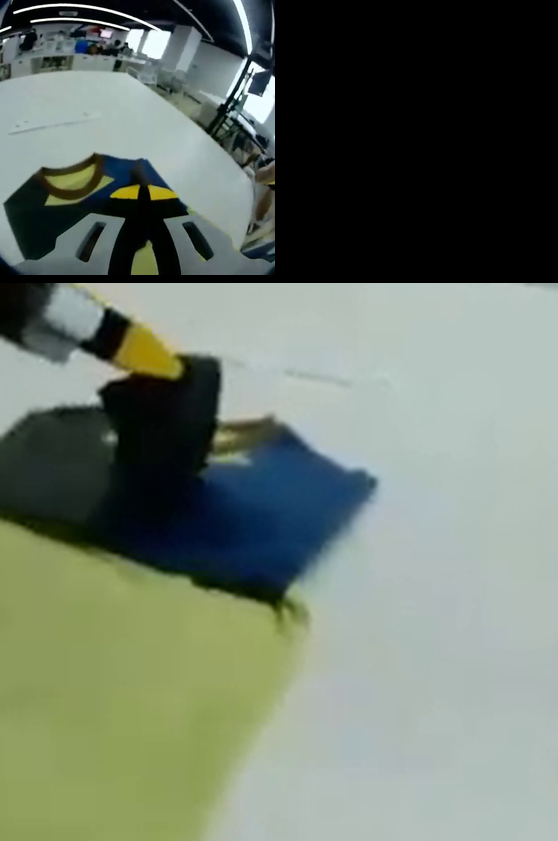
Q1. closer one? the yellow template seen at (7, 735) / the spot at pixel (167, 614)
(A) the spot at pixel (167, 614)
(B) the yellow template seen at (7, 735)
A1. (B) the yellow template seen at (7, 735)

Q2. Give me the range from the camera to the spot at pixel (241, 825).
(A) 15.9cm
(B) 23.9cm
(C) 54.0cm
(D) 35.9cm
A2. (B) 23.9cm

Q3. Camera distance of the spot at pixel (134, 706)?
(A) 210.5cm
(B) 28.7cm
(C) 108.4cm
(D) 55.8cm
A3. (B) 28.7cm

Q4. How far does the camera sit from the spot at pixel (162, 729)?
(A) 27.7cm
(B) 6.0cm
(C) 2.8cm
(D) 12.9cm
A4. (A) 27.7cm

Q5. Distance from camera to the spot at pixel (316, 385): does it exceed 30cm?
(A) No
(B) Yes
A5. (B) Yes

